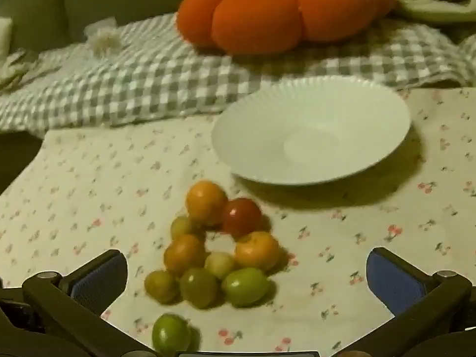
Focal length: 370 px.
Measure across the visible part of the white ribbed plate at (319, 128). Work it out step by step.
True size ~ 20.4 cm
Edge pixels: (212, 143), (410, 118)
Size in the image = sqrt((410 - 212)**2 + (143 - 118)**2) = 200 px
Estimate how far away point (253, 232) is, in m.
0.31
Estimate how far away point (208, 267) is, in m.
0.28
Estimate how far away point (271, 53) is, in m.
0.49
